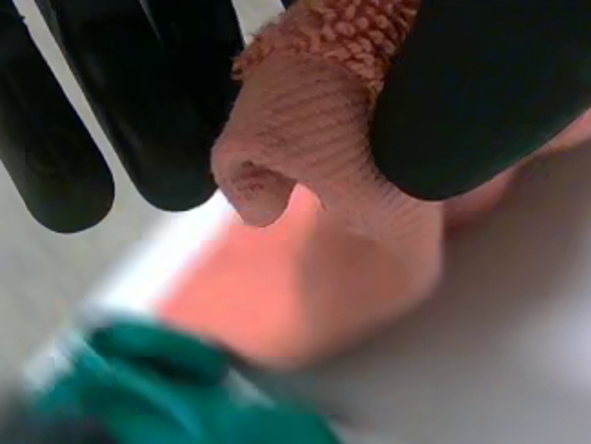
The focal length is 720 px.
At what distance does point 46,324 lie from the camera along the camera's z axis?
22.58 inches

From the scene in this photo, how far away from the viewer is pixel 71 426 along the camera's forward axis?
0.181 metres

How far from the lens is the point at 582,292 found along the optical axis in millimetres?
200

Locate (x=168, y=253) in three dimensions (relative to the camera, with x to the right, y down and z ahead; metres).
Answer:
(-0.094, 0.023, 0.523)

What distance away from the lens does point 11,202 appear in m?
0.555

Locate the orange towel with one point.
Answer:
[313,121]

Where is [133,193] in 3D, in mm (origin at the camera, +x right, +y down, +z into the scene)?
(-136, -24, 596)

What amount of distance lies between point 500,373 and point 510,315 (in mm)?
21

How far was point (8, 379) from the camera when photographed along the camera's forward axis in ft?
1.849

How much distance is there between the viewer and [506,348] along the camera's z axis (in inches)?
8.02

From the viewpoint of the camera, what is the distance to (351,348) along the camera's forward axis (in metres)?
0.248

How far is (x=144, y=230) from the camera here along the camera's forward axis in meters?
0.600

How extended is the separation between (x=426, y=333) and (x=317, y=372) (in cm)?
4.3
